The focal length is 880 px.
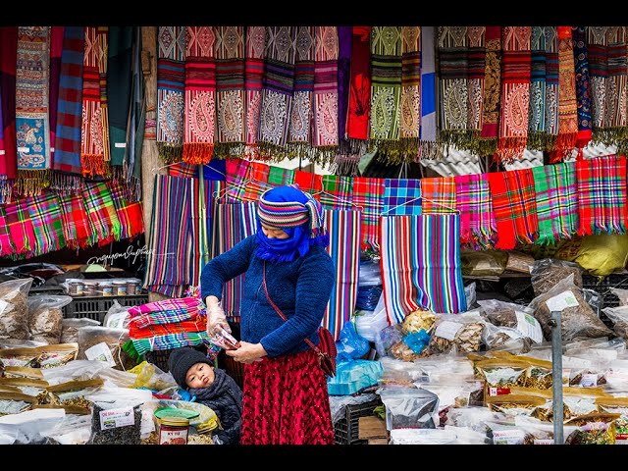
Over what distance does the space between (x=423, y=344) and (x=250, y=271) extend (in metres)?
1.95

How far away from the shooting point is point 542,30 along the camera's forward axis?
18.3 feet

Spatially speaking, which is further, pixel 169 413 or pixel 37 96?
pixel 37 96

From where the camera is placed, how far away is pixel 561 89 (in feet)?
18.7

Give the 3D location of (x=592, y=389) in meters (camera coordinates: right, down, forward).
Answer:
(1.41, 0.78, 4.45)

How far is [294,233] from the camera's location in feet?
11.5

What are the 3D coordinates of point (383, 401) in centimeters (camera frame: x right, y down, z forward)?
(35, 84, 443)

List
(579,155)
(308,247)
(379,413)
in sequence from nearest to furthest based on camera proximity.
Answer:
(308,247)
(379,413)
(579,155)

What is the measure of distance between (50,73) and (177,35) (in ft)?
2.62

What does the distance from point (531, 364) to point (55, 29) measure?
3.38 m

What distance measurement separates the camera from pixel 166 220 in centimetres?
546

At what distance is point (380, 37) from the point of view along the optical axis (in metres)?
5.47

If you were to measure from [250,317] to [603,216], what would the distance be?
3.23 meters

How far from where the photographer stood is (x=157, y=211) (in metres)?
5.44

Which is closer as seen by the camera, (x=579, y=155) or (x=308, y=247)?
(x=308, y=247)

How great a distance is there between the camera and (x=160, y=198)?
5.44m

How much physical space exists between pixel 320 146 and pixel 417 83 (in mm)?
732

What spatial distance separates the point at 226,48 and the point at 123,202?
3.91 ft

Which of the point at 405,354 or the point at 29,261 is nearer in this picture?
the point at 405,354

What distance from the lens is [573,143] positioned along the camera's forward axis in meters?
5.75

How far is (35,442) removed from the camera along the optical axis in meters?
3.84

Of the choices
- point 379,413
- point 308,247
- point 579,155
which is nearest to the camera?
point 308,247

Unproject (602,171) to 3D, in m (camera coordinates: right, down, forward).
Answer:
(1.96, -0.44, 5.93)
